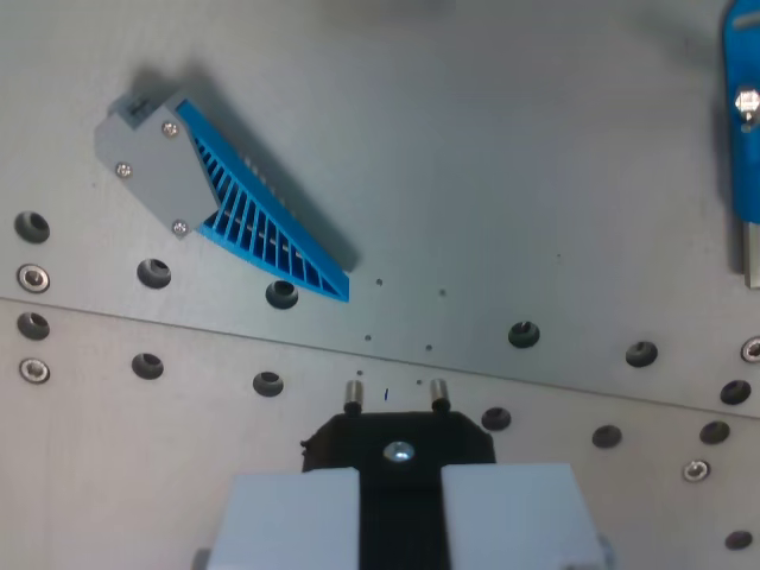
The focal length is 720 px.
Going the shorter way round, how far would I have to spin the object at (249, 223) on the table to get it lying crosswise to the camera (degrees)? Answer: ~52°
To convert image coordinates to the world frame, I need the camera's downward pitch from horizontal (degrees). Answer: ~64°
